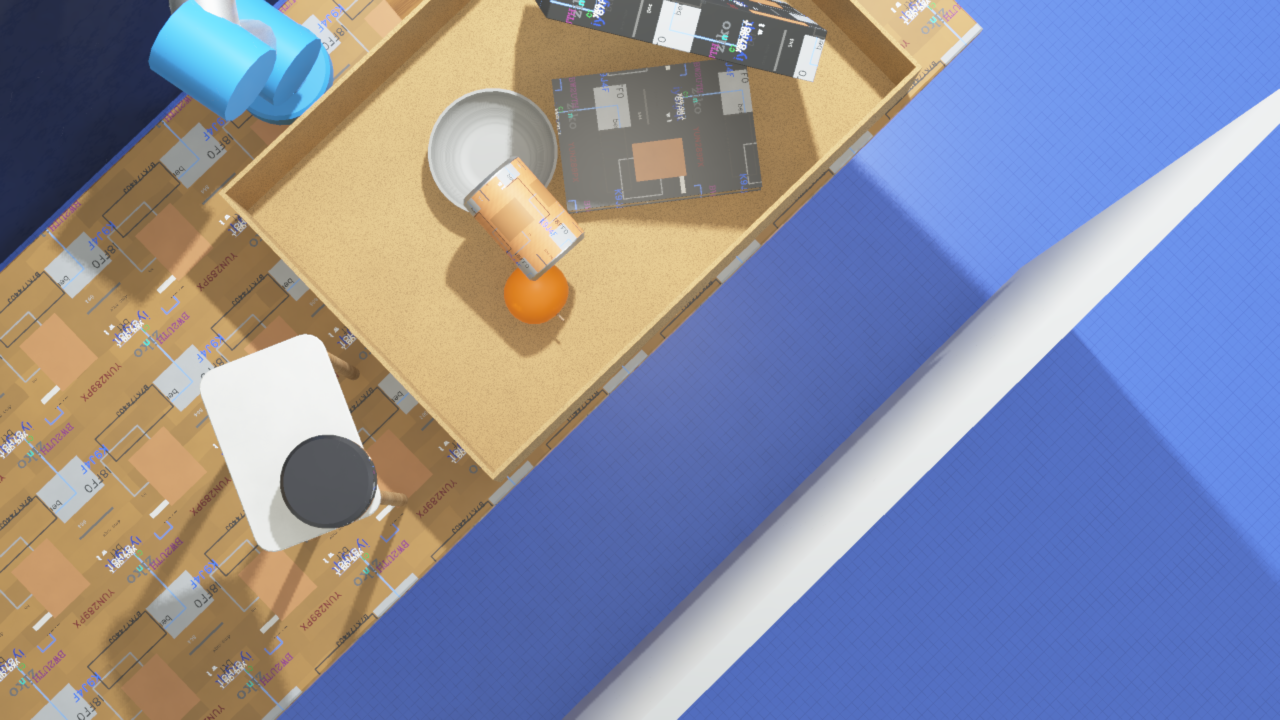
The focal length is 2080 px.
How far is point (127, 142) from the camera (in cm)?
296.9
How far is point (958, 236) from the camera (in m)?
2.96
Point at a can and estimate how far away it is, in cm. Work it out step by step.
Pixel: (523, 218)
Opposite edges: (487, 177), (559, 259)
Size in the image = sqrt((559 - 487)^2 + (259 - 177)^2) = 109 px
True size: about 10.8 cm
Distance from the camera = focal length * true size / size in the image = 2080 * 10.8 / 109 = 206.1 cm
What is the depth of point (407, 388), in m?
2.07
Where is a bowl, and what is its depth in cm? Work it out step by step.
Pixel: (489, 140)
Opposite edges: (429, 164), (551, 126)
Size in the image = sqrt((551 - 429)^2 + (164 - 126)^2) = 128 px
True size: about 13.4 cm
Distance from the camera = focal length * true size / size in the image = 2080 * 13.4 / 128 = 217.8 cm
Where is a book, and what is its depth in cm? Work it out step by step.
Pixel: (656, 135)
Opposite edges: (560, 146), (753, 123)
Size in the image = sqrt((753 - 560)^2 + (146 - 123)^2) = 194 px
True size: about 20.5 cm
Distance from the camera = focal length * true size / size in the image = 2080 * 20.5 / 194 = 219.8 cm
